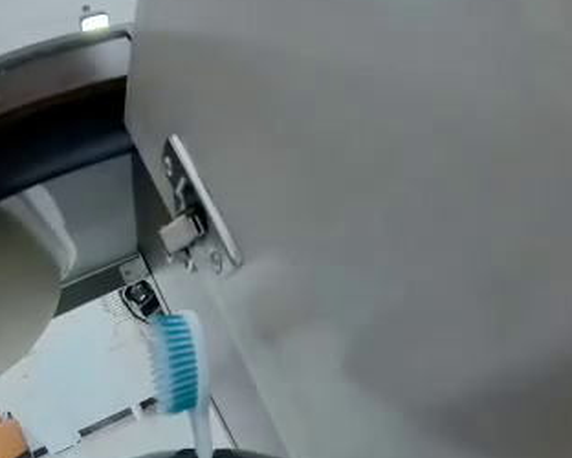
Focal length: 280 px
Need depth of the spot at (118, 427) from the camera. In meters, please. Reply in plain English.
The range from the camera to the spot at (118, 427) is 1.80 m.
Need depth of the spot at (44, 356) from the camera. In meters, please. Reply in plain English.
The range from the camera to the spot at (44, 356) is 2.01 m.
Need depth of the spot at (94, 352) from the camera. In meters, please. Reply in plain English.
The range from the camera to the spot at (94, 352) is 2.30 m.
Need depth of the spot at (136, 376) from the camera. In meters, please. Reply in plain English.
The range from the camera to the spot at (136, 376) is 2.00 m.
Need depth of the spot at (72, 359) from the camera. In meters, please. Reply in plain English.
The range from the camera to the spot at (72, 359) is 2.15 m.
